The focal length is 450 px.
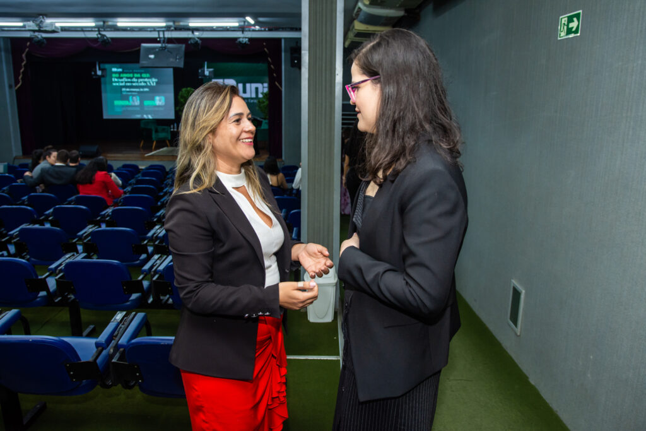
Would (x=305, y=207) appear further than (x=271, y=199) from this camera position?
Yes

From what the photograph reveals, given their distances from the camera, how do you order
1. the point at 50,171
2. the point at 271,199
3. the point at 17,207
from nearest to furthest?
the point at 271,199, the point at 17,207, the point at 50,171

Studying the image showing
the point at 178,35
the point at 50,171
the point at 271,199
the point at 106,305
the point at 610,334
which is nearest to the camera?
the point at 271,199

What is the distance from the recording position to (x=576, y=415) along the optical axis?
2.38 metres

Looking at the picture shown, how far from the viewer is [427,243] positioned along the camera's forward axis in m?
0.92

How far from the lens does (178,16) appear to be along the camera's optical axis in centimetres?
987

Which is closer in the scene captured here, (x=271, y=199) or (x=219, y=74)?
(x=271, y=199)

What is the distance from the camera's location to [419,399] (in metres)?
1.13

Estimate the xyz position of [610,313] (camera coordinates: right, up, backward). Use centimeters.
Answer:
(132, -45, -208)

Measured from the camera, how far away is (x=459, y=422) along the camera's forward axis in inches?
100

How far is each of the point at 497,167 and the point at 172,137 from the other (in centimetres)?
1430

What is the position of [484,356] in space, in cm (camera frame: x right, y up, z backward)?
(117, -102, -329)

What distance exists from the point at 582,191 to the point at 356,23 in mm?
6729

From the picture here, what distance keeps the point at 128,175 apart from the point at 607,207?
8.15 metres

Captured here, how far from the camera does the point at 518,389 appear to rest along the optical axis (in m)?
2.86

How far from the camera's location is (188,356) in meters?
1.45

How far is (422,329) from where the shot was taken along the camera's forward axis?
1.08 metres

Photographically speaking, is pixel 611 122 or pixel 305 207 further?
pixel 305 207

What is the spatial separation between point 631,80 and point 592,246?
779 millimetres

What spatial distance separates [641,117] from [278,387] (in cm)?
185

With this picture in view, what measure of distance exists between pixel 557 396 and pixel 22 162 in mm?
13719

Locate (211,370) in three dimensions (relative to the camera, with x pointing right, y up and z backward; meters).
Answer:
(-0.36, -0.49, -1.45)

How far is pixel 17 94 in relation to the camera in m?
12.4
